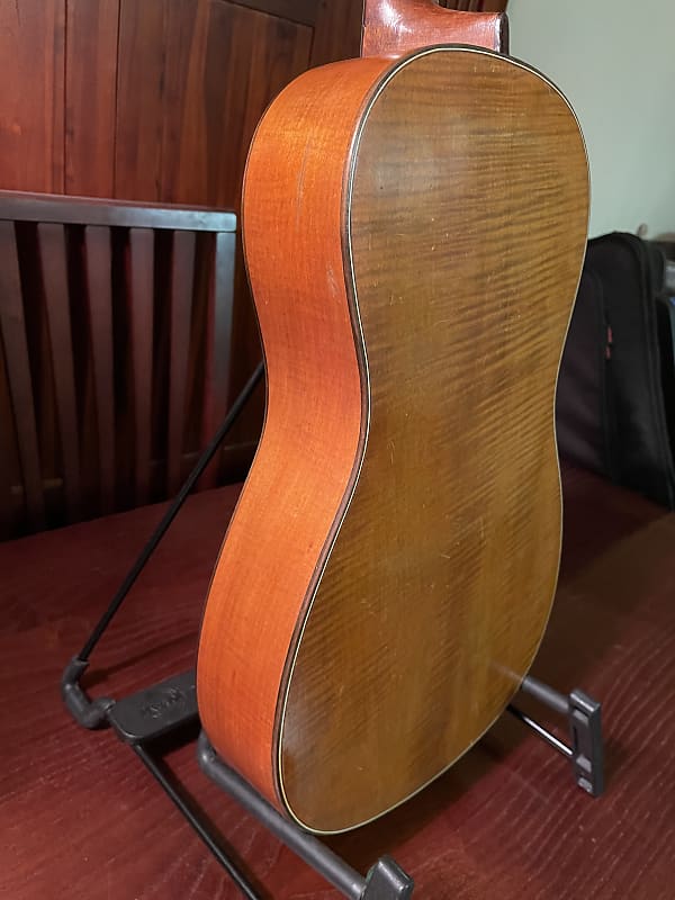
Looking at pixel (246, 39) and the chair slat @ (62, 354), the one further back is pixel (246, 39).
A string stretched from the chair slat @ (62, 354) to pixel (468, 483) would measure 48.4cm.
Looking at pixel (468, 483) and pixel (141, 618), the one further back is pixel (141, 618).
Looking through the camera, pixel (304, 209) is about 72.1cm away.
